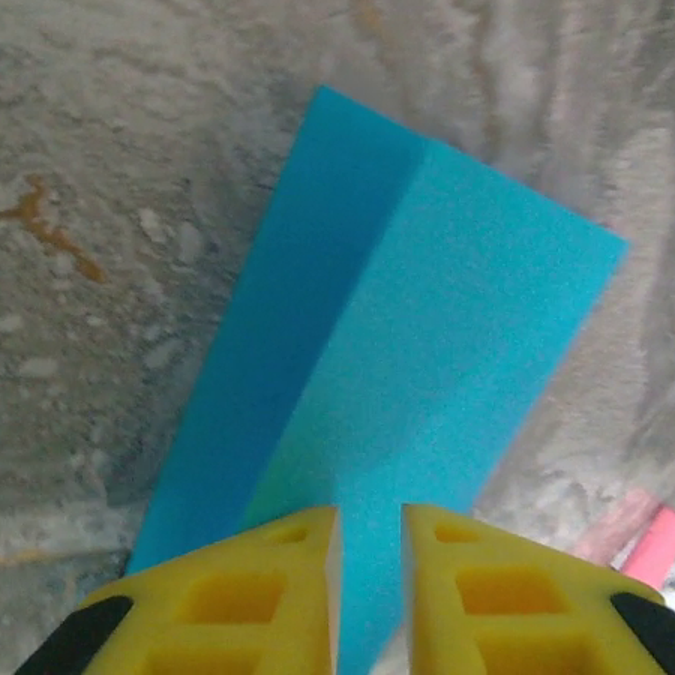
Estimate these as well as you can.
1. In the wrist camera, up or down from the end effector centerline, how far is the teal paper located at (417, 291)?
4.0 centimeters up.
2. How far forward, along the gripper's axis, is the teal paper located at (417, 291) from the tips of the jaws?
0.6 centimeters.
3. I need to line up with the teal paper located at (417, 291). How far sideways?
0.7 centimeters right.
